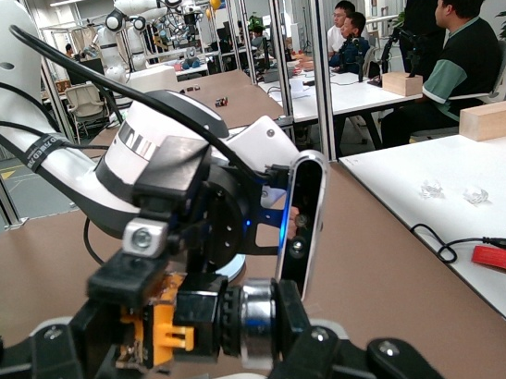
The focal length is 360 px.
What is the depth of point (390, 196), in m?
0.971
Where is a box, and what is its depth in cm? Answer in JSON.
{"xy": [490, 121], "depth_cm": 116.7}
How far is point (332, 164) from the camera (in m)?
1.238
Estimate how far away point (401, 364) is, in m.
0.096
